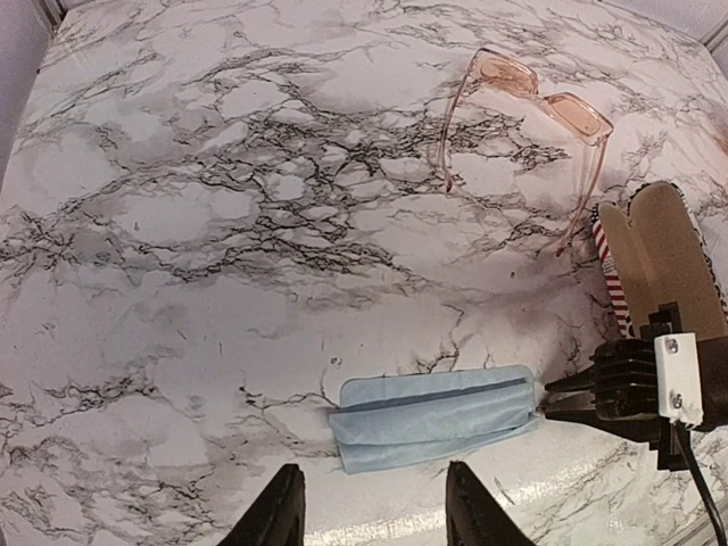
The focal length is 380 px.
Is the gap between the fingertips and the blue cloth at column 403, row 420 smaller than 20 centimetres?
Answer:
Yes.
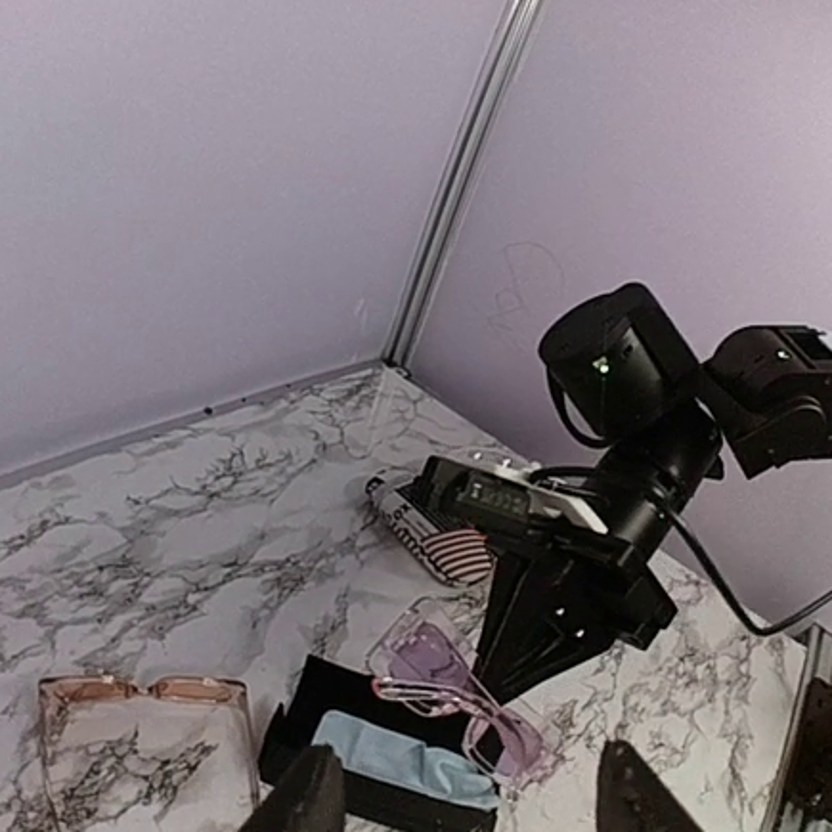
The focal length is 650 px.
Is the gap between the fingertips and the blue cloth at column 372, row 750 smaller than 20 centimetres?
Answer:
No.
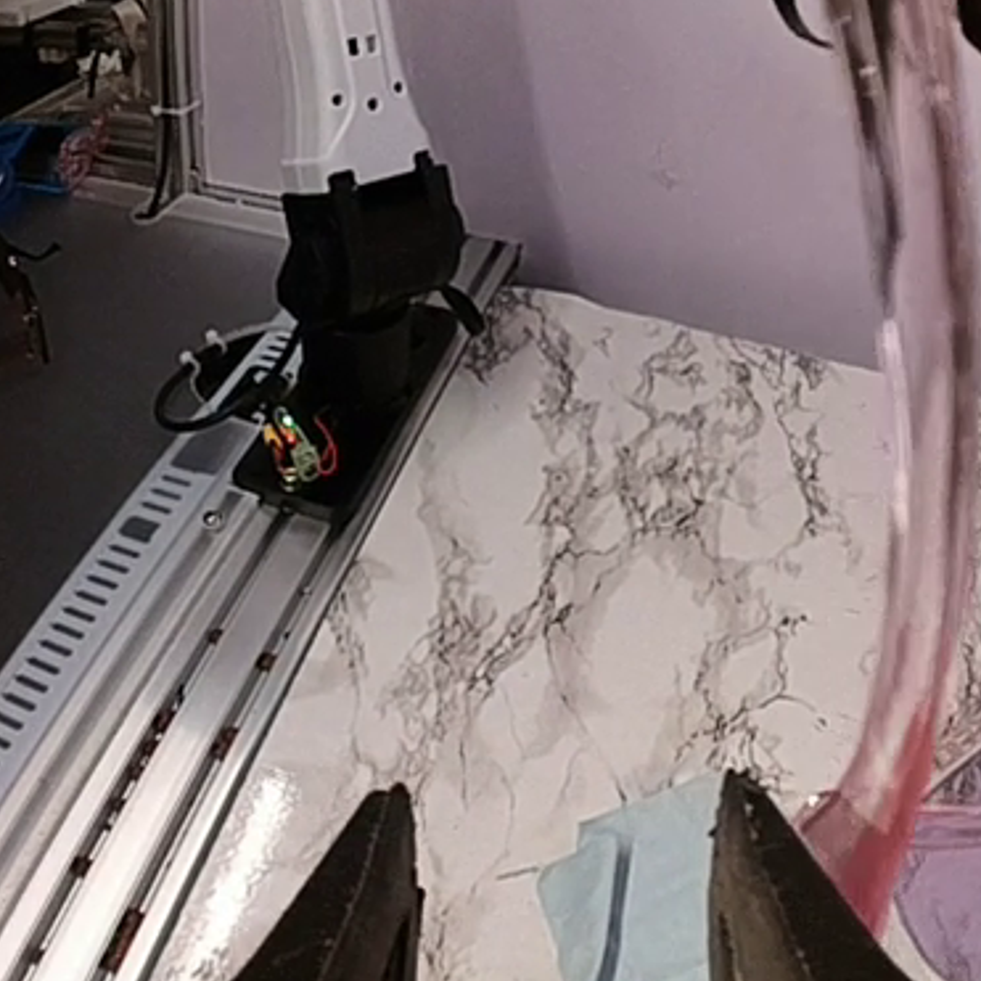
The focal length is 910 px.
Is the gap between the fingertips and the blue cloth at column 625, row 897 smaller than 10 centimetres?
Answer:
No.
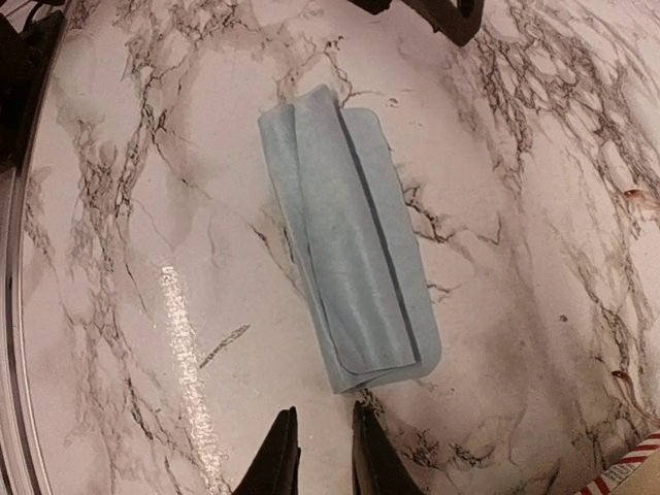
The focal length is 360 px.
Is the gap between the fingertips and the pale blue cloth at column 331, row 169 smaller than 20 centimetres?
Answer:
Yes.
